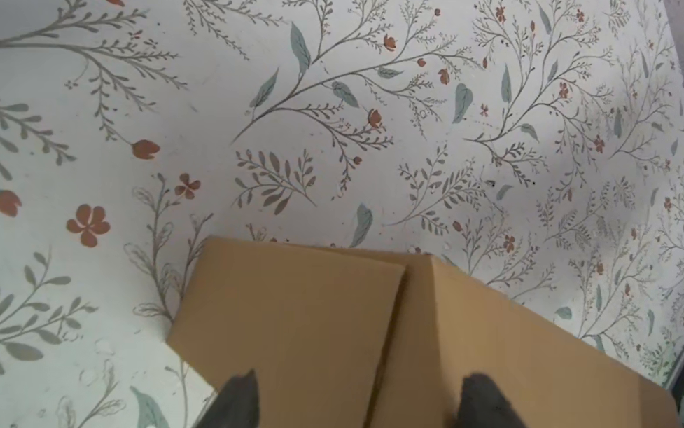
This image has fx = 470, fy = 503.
- The point at (137, 348) is further than the point at (228, 388) by how much?
- Just about 13.3 cm.
- depth from camera for the point at (405, 216)
- Close to 31.0 cm.
- How far are the point at (71, 145) and the point at (137, 348) from each other?
- Roughly 9.0 cm in a straight line.
- hey which is further back, the point at (12, 405) or the point at (459, 263)
- The point at (459, 263) is the farther one.
- From this vantage point, how far off is the point at (71, 145)?
- 21.0 cm or so.
- Say the depth of the point at (10, 48).
- About 19.6 cm from the camera.
- Please determine how far apart the point at (12, 405) and the point at (228, 388) are.
- Roughly 15.9 cm in a straight line.
